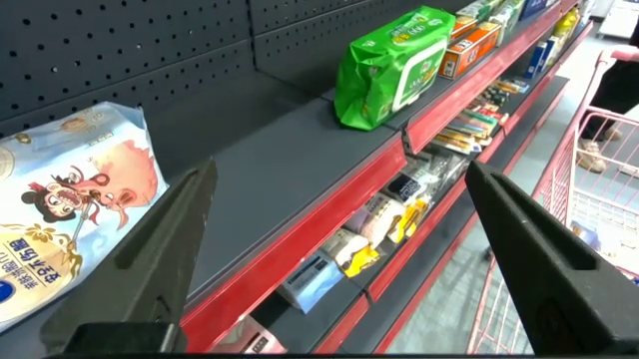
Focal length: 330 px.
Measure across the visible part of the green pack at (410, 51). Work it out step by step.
Physical size ≈ 21.3 cm
Endpoints: (334, 105), (455, 21)
Size in the image = √((455 − 334)² + (105 − 21)²) = 147 px
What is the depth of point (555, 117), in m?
2.112
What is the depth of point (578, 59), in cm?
270.8
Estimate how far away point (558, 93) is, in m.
2.100
